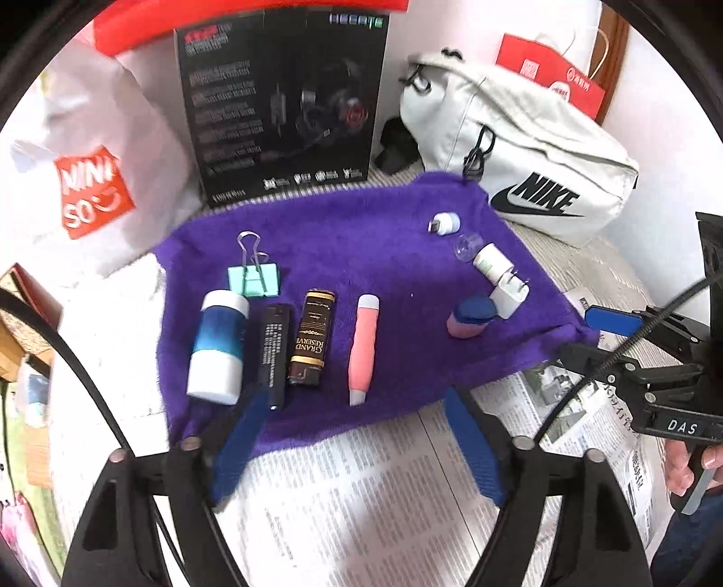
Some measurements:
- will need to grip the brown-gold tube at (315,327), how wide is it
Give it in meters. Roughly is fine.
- 0.02 meters
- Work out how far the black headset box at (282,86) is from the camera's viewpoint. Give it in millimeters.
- 199 millimeters
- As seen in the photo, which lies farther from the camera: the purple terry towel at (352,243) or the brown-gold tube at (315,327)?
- The purple terry towel
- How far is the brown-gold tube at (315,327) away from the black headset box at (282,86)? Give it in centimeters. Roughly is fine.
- 24 centimeters
